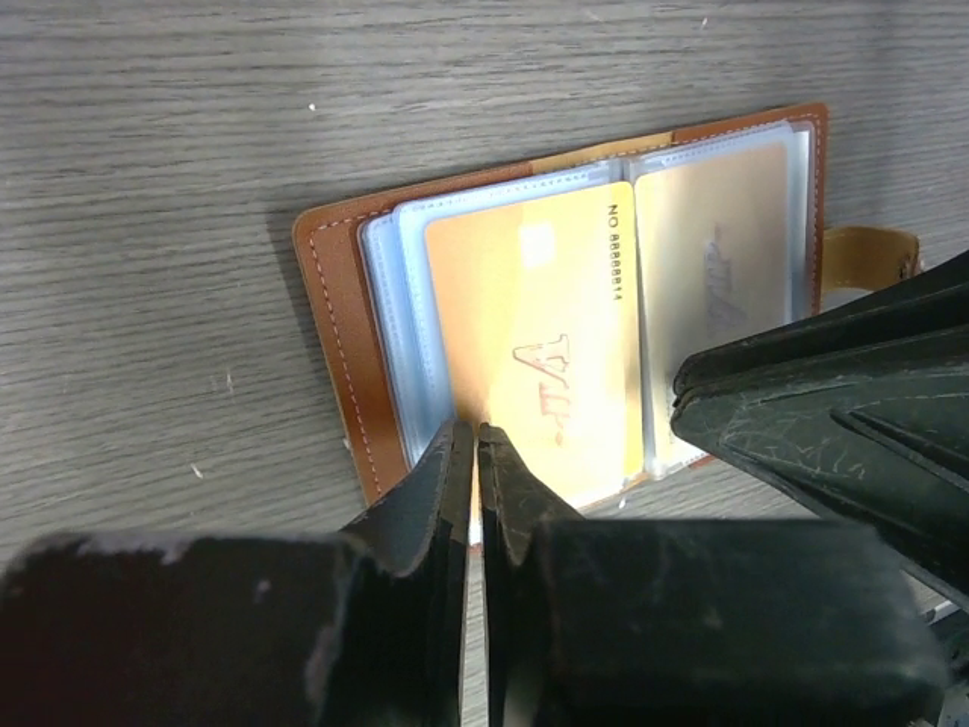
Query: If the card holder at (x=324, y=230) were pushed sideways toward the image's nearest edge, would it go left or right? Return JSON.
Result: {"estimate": "left"}
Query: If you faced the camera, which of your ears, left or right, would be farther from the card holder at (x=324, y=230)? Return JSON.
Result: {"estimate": "left"}
